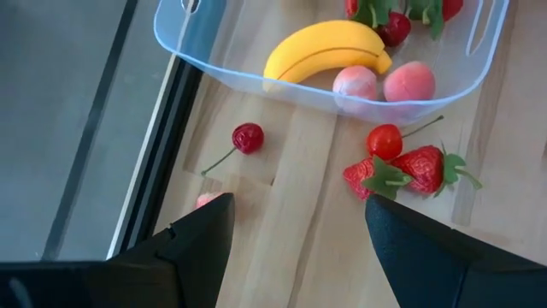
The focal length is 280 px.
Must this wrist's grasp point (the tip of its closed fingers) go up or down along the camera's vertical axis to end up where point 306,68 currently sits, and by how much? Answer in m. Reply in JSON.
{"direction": "up", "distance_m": 0.085}

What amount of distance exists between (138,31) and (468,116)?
150.2cm

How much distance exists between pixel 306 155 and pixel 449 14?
5.60 inches

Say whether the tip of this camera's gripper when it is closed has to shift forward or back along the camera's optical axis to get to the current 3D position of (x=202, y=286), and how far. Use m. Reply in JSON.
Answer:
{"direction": "back", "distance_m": 0.035}

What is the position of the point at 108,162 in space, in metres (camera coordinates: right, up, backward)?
(-0.768, -0.025, -1.257)

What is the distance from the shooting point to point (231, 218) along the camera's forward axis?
0.101 m

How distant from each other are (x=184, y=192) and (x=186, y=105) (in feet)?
0.257

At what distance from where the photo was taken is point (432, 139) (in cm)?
20.1

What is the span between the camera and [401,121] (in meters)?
0.197

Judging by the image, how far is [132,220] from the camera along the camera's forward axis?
23.7 cm

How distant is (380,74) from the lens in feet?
0.679

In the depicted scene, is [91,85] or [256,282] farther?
[91,85]

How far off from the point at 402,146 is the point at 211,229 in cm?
17.0

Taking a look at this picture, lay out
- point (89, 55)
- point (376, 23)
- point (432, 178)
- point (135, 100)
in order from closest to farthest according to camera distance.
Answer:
point (432, 178)
point (376, 23)
point (135, 100)
point (89, 55)

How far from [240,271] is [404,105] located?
17.2cm

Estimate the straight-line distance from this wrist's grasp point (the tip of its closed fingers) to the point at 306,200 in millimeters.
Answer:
110

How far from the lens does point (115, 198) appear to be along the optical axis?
1217 millimetres

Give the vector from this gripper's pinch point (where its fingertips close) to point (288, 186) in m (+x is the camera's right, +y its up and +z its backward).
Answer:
(0.000, -0.004, -0.113)

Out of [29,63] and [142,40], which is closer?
[142,40]

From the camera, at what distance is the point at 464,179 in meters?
0.193

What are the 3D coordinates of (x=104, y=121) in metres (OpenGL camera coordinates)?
(-0.809, 0.172, -1.298)

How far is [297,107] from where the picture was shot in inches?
9.01

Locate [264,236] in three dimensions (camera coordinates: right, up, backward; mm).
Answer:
(-9, -63, -222)

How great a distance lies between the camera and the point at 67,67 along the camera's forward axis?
1421mm

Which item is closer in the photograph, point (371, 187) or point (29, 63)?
point (371, 187)

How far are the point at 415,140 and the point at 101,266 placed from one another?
0.690 feet

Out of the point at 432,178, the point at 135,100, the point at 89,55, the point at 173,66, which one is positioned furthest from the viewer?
the point at 89,55
